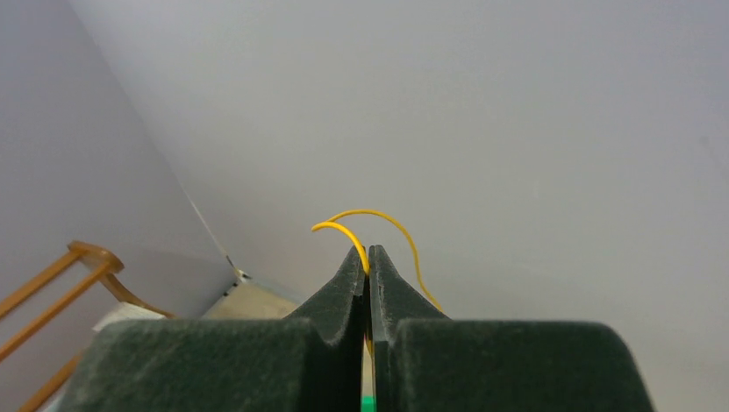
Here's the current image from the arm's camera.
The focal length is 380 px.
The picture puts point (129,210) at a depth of 69 cm.
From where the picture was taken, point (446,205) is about 40 cm away.
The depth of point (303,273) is 69 cm.
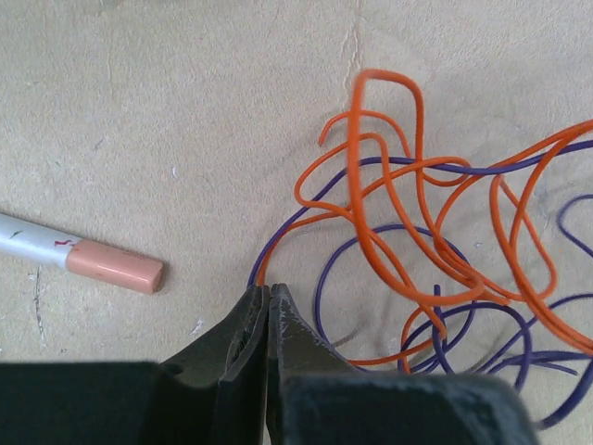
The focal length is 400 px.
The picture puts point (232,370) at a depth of 7 cm.
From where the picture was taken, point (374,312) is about 16 cm away.
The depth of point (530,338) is 17 cm.
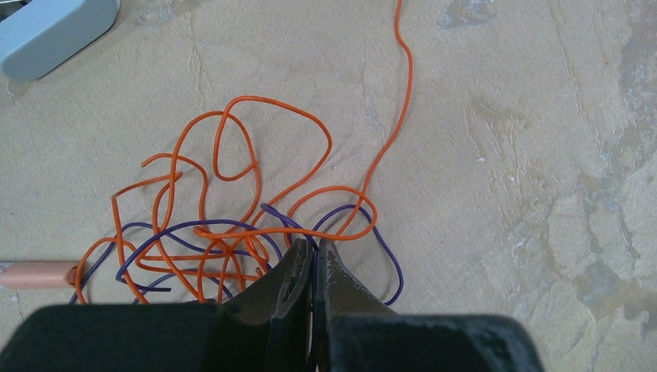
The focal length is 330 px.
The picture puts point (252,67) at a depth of 18 cm.
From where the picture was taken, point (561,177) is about 18 cm away.
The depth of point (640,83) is 19 cm.
